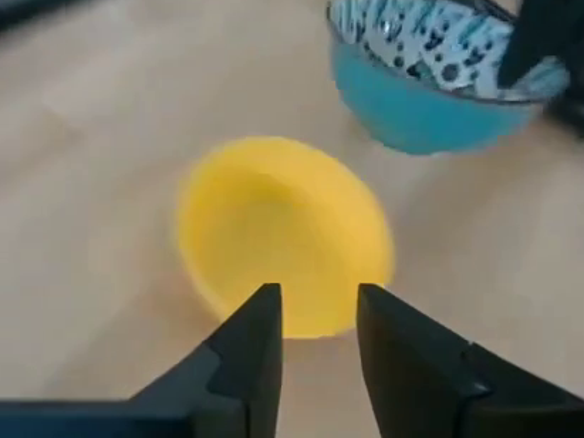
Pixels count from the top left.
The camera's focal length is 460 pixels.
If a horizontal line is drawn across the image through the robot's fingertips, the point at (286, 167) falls above it.
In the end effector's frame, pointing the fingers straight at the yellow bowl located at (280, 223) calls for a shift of 0.1 in left and 2.0 in down.
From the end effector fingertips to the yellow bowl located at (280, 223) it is 8.3 in.
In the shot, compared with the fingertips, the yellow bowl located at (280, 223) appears higher.
